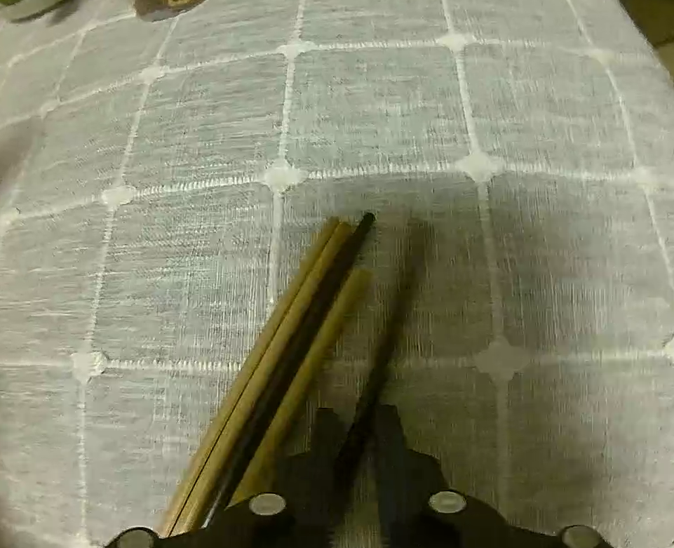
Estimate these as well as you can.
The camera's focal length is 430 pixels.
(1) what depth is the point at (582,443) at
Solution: 11.0 centimetres.
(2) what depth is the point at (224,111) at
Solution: 17.0 centimetres.
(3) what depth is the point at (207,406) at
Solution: 13.0 centimetres.
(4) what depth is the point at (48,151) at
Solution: 18.0 centimetres.
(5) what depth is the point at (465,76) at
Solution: 16.2 centimetres.
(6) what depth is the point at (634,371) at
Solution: 11.5 centimetres.
